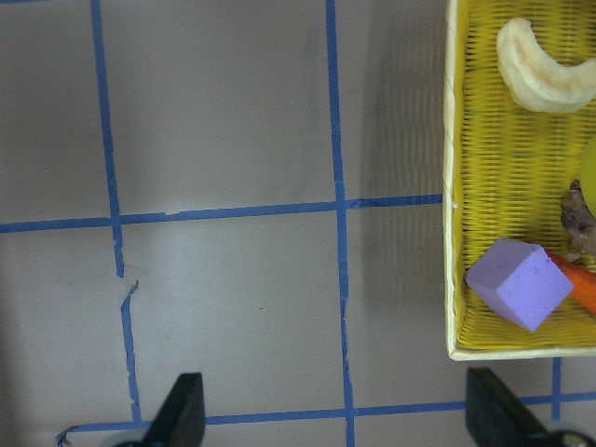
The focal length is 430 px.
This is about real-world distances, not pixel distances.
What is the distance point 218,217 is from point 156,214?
0.066m

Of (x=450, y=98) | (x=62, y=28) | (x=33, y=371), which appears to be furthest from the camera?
(x=33, y=371)

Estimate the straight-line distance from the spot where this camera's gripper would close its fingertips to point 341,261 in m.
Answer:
0.313

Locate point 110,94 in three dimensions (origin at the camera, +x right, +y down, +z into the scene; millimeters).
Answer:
(-198, -137, 451)

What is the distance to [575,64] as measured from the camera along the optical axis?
43.9 centimetres

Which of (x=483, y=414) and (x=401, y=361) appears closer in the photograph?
(x=483, y=414)

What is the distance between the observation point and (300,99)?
45.1 cm

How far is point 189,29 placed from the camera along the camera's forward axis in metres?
0.443

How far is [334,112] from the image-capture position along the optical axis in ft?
1.484

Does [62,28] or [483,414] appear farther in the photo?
[62,28]

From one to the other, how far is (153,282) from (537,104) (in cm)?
43.2

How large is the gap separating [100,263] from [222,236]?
13.8cm

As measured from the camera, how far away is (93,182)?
46.3 centimetres

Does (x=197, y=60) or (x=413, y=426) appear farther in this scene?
(x=413, y=426)

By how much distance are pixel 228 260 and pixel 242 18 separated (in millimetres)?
253

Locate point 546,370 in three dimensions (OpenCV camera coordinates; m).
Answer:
(0.278, 0.164, 0.486)

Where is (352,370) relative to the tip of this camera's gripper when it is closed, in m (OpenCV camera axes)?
(0.048, 0.106, 0.326)

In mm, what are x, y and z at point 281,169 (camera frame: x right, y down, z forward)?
(-19, -59, 460)

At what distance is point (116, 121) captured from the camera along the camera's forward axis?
45.5 centimetres

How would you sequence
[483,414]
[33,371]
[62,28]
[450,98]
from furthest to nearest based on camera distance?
[33,371] > [62,28] > [450,98] > [483,414]

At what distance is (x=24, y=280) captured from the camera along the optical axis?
477 mm

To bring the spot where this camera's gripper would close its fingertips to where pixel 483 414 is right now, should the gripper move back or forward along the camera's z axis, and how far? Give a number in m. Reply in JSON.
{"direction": "back", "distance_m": 0.028}

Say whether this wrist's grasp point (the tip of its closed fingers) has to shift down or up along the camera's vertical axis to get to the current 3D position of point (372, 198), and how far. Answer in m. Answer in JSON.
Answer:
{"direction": "up", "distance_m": 0.086}

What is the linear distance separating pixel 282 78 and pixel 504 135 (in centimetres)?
23.7

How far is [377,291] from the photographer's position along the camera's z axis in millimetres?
475

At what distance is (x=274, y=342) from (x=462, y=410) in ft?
0.749

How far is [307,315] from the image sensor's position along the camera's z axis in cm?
47.9
